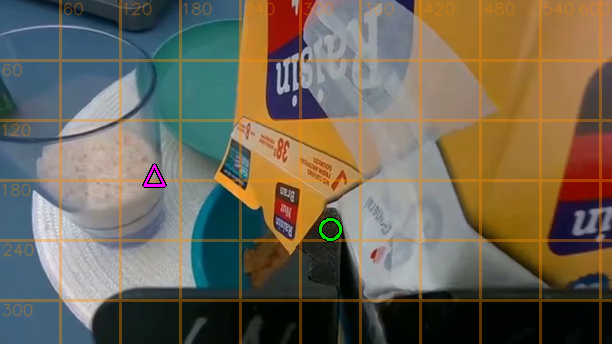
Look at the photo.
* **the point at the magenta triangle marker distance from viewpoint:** 20 centimetres.
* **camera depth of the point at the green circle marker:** 9 centimetres.
